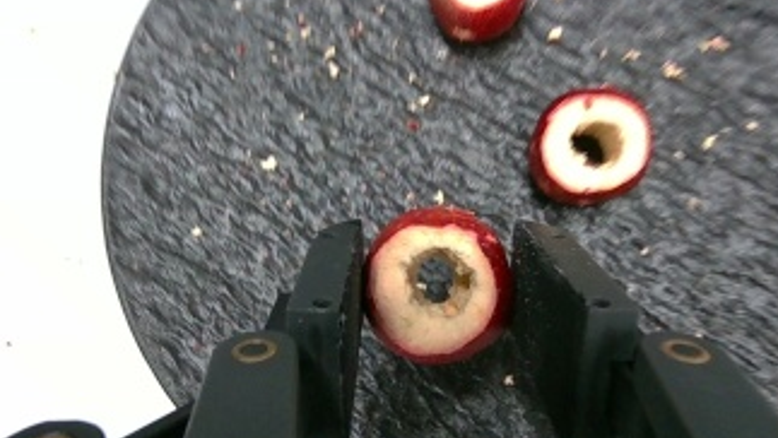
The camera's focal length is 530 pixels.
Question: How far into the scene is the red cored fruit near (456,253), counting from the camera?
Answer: around 8.4 cm

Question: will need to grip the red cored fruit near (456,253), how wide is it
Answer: around 2.3 cm

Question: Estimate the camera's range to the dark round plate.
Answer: around 16.0 cm

